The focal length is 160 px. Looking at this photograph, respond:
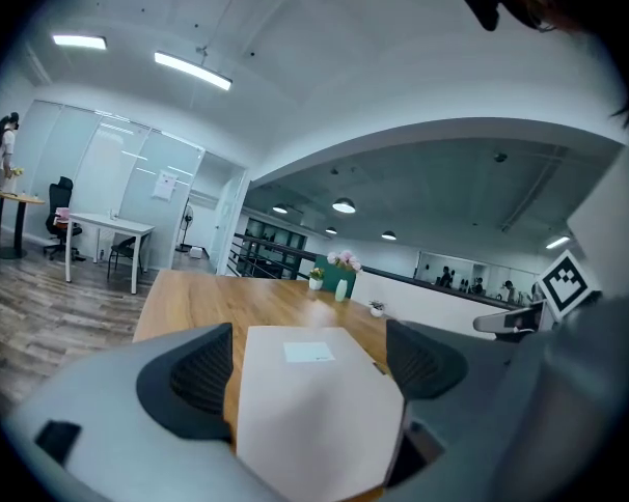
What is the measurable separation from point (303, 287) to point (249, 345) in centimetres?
76.0

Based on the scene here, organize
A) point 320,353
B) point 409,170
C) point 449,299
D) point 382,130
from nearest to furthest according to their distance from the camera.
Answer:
point 320,353
point 449,299
point 382,130
point 409,170

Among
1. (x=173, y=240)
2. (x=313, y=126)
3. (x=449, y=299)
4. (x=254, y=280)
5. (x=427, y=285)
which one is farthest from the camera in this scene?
(x=173, y=240)

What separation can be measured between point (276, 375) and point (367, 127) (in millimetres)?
1766

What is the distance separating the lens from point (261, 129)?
277.4 cm

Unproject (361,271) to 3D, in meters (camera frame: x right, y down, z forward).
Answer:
(0.239, 0.103, 0.770)

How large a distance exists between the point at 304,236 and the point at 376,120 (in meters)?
4.87

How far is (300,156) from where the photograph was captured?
1.90 m

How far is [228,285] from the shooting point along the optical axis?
670mm

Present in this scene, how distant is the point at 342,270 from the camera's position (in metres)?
1.10

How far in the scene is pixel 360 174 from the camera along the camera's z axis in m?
3.65

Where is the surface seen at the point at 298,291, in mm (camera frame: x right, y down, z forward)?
(-92, 237, 882)

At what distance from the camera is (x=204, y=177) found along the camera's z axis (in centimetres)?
392.8

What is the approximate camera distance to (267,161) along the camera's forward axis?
108.01 inches

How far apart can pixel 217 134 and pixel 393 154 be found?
3.47 meters

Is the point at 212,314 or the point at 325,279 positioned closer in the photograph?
the point at 212,314

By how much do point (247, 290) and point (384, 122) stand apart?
1.65 meters

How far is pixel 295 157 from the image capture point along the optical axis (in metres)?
1.99

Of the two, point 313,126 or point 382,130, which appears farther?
point 313,126

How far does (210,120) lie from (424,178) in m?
4.64

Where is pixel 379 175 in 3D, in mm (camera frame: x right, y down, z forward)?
(1592, -1837, 3446)

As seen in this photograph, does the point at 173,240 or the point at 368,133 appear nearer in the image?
the point at 368,133

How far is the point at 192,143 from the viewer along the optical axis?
6.708 feet
